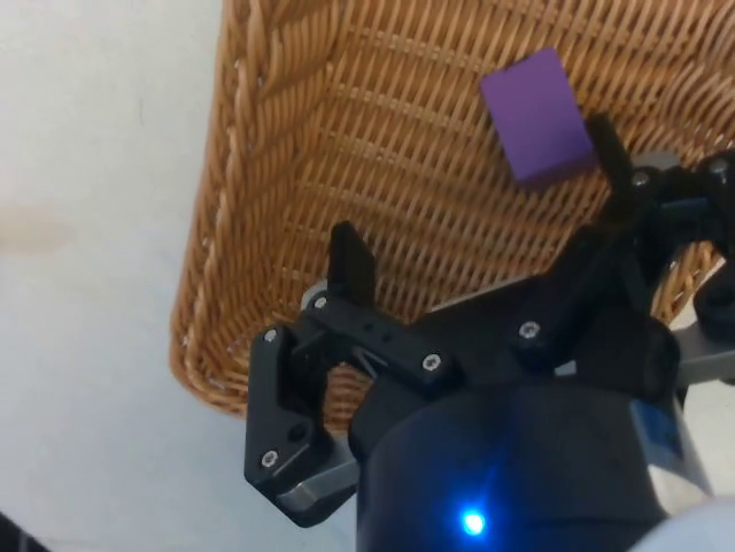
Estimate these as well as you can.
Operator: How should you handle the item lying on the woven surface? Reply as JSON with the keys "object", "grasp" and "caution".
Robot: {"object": "purple block", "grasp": "close the fingers on two opposite sides of the block", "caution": "avoid catching the fingertips on the weave"}
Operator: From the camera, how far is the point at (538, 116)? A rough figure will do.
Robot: ~262 mm.
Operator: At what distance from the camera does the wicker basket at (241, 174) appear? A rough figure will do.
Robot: ~264 mm.
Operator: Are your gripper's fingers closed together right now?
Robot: No, the two fingers are spread apart.
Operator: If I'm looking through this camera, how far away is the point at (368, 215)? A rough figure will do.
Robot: ~329 mm.
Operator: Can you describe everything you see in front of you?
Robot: My black gripper, with a glowing blue light on its body, reaches over a woven basket. A purple block lies inside the basket, near one of my fingers. The basket rests on a pale, whitish surface.
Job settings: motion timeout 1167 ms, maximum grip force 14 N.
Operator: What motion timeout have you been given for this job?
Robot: 1167 ms
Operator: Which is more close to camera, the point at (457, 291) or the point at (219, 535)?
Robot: The point at (457, 291).
